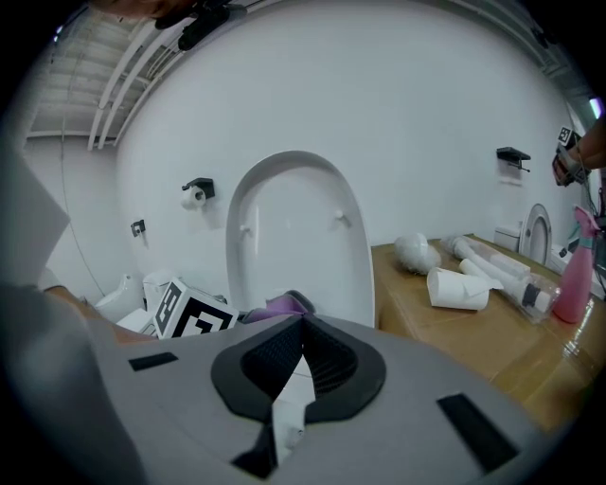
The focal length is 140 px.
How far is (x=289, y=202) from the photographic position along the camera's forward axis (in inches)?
13.22

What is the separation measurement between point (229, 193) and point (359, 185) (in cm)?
62.2

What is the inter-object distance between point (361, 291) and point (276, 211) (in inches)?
10.63

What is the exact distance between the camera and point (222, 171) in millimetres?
649

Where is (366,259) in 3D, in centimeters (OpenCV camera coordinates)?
(12.2, 3.1, 26.1)

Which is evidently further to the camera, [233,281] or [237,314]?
[233,281]

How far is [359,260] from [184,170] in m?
1.104

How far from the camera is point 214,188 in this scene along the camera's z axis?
2.246ft

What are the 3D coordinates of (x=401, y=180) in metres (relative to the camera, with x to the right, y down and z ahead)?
(0.394, -0.254, 0.487)

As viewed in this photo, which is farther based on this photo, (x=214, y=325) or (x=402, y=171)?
(x=402, y=171)

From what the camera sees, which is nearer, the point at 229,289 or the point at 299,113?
the point at 229,289

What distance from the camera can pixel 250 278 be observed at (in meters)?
0.397

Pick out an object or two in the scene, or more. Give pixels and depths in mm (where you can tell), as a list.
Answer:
- brown counter (473, 326)
- lid (294, 227): 338 mm
- pink spray bottle (574, 276)
- cloth (277, 306): 268 mm

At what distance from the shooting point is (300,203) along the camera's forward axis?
32.5 centimetres

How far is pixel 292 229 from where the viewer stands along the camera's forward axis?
341mm

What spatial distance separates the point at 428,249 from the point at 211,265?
106.3cm

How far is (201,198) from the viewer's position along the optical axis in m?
0.647

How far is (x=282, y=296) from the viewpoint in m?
0.291
